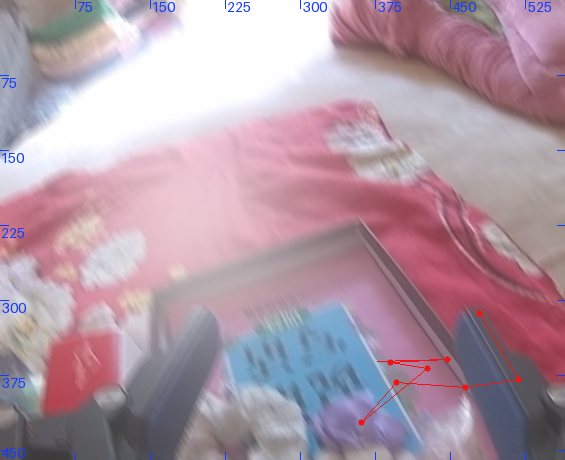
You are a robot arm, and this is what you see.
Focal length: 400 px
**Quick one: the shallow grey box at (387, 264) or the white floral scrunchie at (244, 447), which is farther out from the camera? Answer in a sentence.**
Of the white floral scrunchie at (244, 447) and the shallow grey box at (387, 264), the more remote from the camera is the shallow grey box.

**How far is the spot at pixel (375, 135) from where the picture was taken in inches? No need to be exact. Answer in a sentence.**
Along the camera's viewing axis, the spot at pixel (375, 135) is 24 inches out.

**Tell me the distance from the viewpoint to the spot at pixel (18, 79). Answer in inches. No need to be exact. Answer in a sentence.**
The range from the camera to the spot at pixel (18, 79) is 55 inches.

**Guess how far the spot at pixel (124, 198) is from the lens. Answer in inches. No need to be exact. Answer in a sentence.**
Relative to the camera, the spot at pixel (124, 198) sits at a depth of 25 inches.

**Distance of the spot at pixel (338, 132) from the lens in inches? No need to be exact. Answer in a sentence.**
From the viewpoint of this photo, the spot at pixel (338, 132) is 25 inches away.

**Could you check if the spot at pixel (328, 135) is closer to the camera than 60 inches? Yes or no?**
Yes.

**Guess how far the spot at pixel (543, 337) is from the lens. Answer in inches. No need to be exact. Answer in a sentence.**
In this image, the depth of the spot at pixel (543, 337) is roughly 10 inches.

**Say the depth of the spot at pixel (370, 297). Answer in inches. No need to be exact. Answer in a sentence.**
The photo places the spot at pixel (370, 297) at a depth of 14 inches.

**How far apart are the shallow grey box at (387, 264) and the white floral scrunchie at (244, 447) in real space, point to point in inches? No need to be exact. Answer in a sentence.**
The distance separating the shallow grey box at (387, 264) and the white floral scrunchie at (244, 447) is roughly 8 inches.

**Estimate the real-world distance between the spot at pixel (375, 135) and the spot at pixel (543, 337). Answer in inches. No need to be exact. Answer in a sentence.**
The direct distance between the spot at pixel (375, 135) and the spot at pixel (543, 337) works out to 17 inches.

